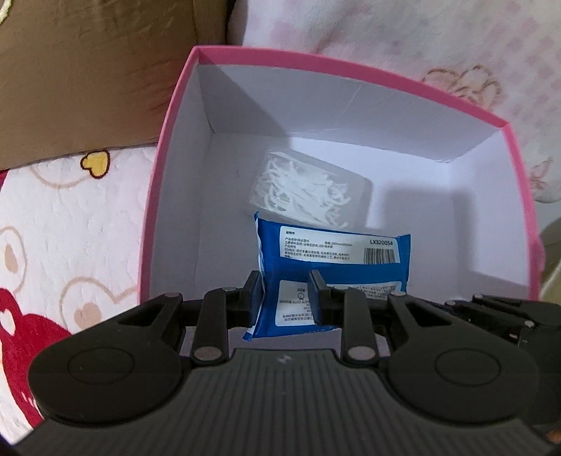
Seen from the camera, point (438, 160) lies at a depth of 10.5 in.
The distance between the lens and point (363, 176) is 9.8 in.
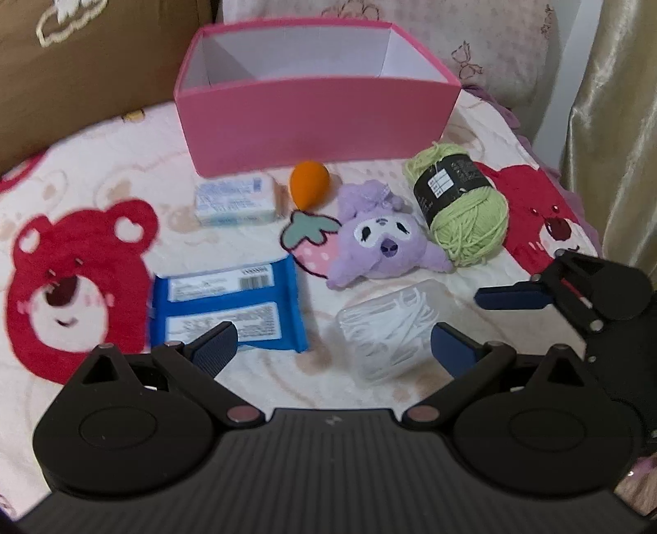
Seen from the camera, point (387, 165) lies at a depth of 13.4 in.
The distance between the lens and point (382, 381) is 8.6 in.
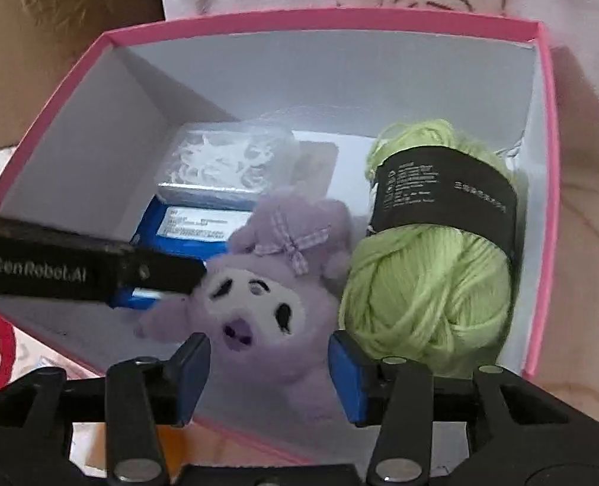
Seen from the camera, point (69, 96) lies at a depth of 10.2 in.
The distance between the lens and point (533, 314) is 4.8 in.
